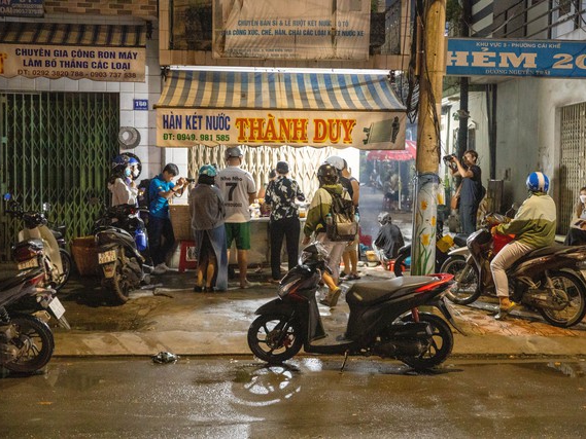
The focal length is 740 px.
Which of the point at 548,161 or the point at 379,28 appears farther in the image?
the point at 548,161

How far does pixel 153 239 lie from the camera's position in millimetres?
11818

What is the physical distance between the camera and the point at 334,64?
38.3 ft

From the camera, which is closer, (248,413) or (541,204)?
(248,413)

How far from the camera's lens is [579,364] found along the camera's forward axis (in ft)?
23.8

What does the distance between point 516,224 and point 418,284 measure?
2.44m

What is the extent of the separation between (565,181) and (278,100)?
744 centimetres

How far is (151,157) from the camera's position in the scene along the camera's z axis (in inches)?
478

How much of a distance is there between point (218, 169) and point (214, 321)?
470 centimetres

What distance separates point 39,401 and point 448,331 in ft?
11.7

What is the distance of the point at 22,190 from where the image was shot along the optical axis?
12.2 meters

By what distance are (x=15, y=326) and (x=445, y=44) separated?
221 inches

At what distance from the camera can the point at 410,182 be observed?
31.0 meters

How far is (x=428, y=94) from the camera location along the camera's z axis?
27.5 feet

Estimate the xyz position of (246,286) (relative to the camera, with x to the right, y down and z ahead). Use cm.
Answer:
(-68, 99, 1089)

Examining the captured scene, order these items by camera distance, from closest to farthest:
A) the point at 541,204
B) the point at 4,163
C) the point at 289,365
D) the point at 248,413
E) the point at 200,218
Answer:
1. the point at 248,413
2. the point at 289,365
3. the point at 541,204
4. the point at 200,218
5. the point at 4,163

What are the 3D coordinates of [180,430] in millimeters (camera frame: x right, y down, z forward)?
(-779, 1465, 5128)

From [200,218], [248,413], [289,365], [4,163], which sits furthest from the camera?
[4,163]

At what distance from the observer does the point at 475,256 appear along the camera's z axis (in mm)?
9269

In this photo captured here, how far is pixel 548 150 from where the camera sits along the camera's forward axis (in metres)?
15.7

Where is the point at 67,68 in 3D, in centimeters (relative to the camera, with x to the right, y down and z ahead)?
(-331, -222, 1085)

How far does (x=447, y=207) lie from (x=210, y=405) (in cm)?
1345
